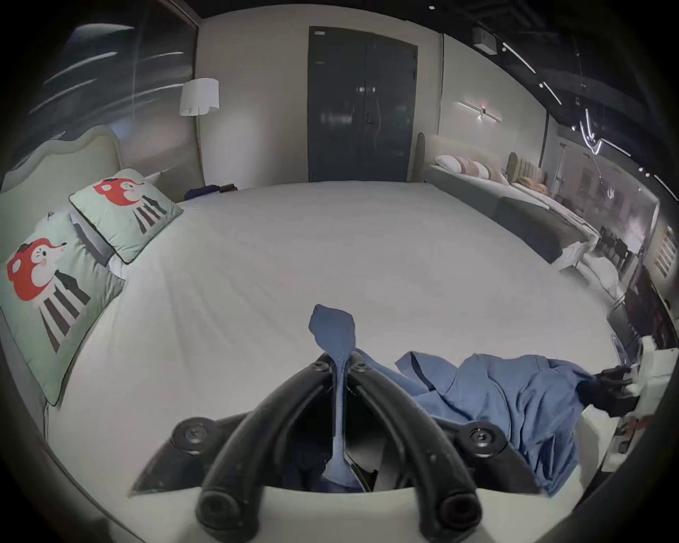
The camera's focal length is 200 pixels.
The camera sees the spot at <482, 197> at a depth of 1571 millimetres.
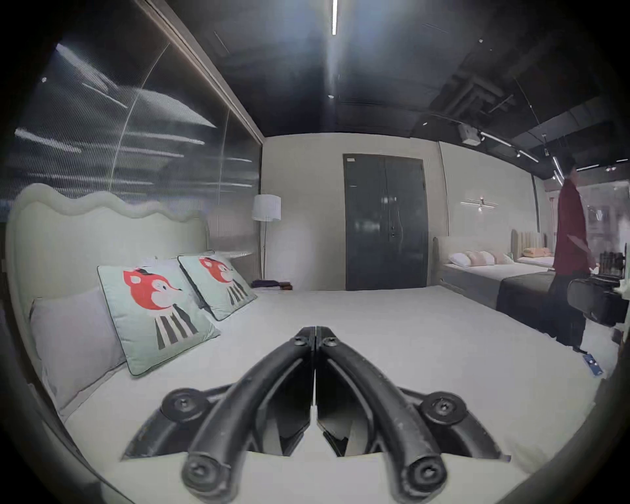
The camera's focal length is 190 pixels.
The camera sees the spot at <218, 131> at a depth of 1557 millimetres.
